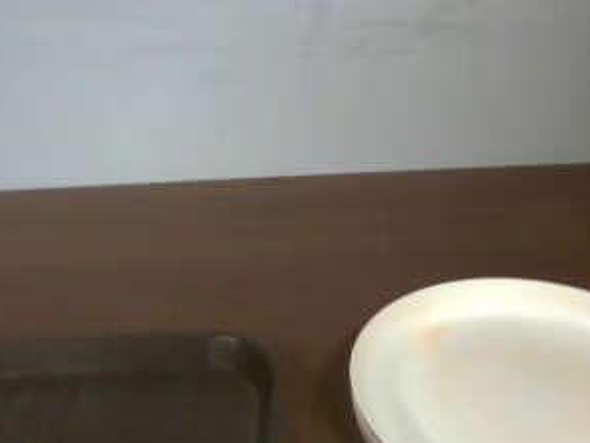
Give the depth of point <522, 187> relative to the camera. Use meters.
Around 0.584 meters.
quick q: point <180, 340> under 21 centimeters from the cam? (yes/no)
No.
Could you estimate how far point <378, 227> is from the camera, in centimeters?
Around 52.9 centimeters.
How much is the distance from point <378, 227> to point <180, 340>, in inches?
Around 8.1 inches.
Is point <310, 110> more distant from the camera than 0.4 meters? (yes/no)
Yes.
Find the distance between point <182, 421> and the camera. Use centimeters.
Around 34.7 centimeters.
